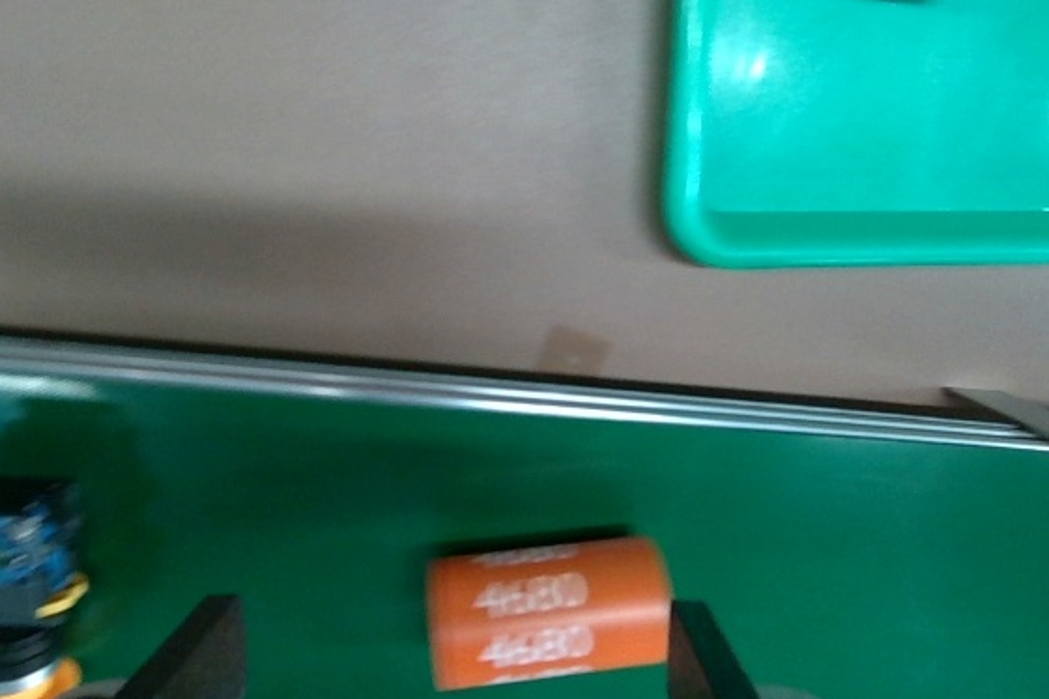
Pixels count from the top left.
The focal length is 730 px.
Prompt: Tell me if the cylinder at (558, 610) is wider than 2cm. Answer yes or no.
Response: Yes.

Prompt: real length of the cylinder at (558, 610)? Answer in a sentence.
Response: I make the cylinder at (558, 610) about 8.4cm.

Prompt: Camera distance of the cylinder at (558, 610)? Tell me briefly.
Response: Estimated at 25.0cm.

